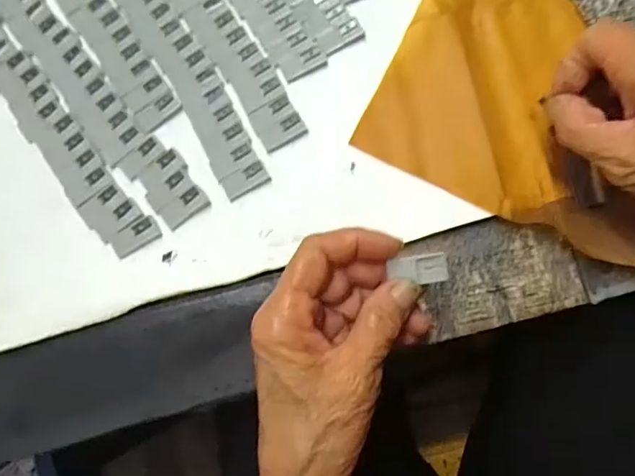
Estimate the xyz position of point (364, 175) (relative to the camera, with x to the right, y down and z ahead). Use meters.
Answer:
(0.028, -0.036, 0.283)

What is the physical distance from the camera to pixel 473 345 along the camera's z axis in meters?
0.505

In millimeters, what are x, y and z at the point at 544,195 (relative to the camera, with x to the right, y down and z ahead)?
(130, -24, 273)

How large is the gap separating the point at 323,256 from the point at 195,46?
17.5cm

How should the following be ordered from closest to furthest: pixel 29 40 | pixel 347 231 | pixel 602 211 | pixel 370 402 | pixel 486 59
pixel 370 402
pixel 347 231
pixel 602 211
pixel 486 59
pixel 29 40

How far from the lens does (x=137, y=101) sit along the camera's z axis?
1.006 ft

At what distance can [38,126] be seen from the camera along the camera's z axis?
1.014ft

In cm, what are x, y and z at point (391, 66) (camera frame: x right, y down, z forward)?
(4.5, -10.3, 29.3)

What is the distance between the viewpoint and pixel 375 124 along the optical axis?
287mm

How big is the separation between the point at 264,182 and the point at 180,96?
0.075 metres

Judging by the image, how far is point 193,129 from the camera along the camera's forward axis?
0.302 m

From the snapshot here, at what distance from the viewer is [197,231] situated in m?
0.291

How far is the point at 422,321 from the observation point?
23.3cm

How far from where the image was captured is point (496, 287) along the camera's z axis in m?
0.271

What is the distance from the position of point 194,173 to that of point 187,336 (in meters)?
0.094

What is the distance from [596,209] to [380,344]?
154 millimetres

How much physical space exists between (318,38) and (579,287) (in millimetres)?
214

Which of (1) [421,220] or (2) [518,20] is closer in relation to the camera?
(1) [421,220]

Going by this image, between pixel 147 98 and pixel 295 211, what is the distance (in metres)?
0.115

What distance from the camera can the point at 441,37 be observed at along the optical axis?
0.288 meters

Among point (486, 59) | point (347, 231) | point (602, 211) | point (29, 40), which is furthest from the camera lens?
point (29, 40)

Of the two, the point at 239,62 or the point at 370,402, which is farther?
the point at 239,62

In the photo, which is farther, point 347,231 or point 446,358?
point 446,358
